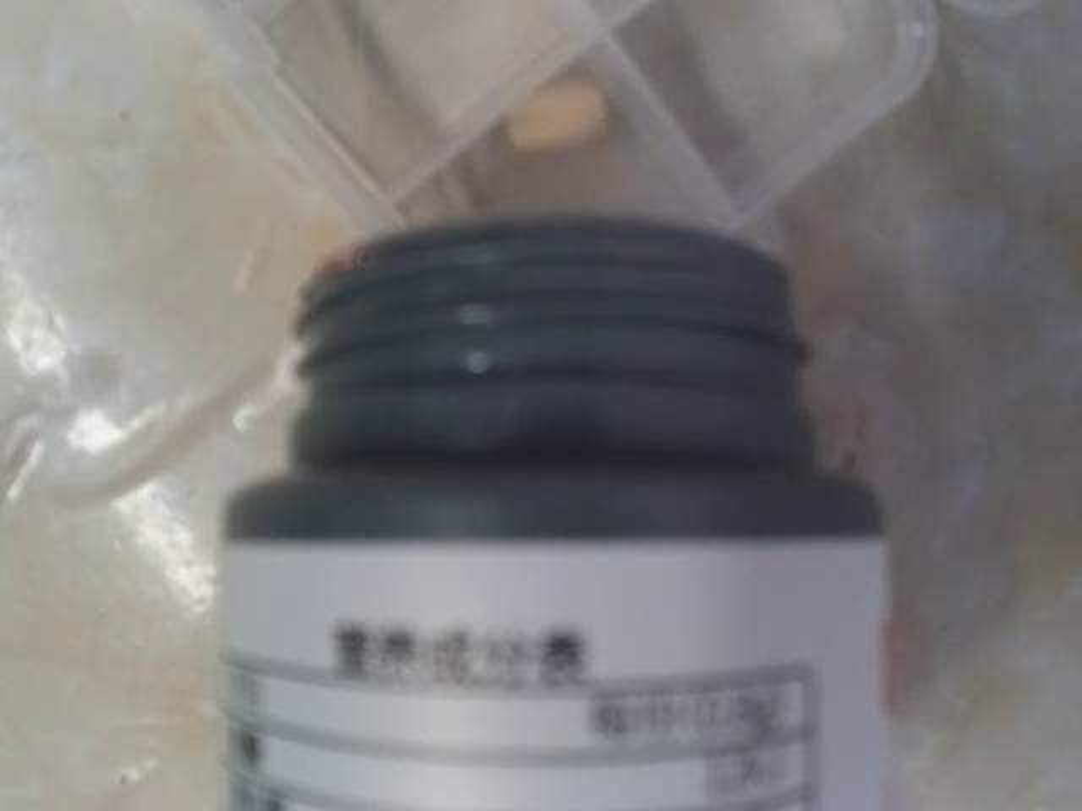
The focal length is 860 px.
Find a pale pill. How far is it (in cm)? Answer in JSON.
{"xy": [558, 119], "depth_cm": 10.4}
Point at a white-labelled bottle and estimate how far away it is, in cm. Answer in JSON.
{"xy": [550, 558], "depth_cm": 4.4}
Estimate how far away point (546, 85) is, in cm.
10.2
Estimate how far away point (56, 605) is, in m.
0.119
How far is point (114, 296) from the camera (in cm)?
10.4
